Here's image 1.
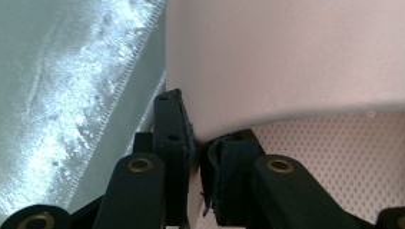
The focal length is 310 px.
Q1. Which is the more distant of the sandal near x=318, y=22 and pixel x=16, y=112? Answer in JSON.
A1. {"result": "pixel x=16, y=112"}

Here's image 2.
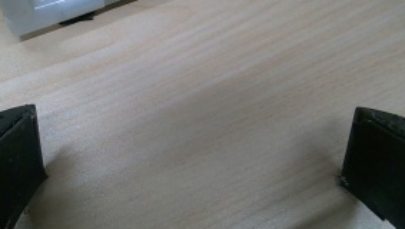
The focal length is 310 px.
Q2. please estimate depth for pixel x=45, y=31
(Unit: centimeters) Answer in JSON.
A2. {"result_cm": 11.4}

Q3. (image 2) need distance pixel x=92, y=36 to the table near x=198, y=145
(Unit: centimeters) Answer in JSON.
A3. {"result_cm": 5.9}

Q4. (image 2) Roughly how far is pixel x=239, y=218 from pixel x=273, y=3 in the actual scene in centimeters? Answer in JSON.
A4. {"result_cm": 8.7}

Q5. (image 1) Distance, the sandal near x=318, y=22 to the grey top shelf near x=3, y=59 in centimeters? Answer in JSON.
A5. {"result_cm": 19.7}

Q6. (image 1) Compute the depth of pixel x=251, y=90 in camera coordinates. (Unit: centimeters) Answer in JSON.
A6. {"result_cm": 8.4}

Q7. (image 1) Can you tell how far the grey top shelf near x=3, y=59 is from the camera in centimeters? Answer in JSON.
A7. {"result_cm": 19.1}

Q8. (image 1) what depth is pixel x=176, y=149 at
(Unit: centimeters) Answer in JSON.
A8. {"result_cm": 8.1}

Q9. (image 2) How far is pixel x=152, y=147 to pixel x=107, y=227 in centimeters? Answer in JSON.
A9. {"result_cm": 2.7}

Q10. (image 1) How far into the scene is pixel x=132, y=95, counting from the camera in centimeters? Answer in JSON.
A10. {"result_cm": 18.8}

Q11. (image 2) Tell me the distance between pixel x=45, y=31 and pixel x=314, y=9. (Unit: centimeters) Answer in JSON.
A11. {"result_cm": 10.9}

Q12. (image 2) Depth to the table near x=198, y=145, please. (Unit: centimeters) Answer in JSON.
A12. {"result_cm": 10.3}

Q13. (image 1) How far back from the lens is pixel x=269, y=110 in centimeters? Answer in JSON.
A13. {"result_cm": 8.1}

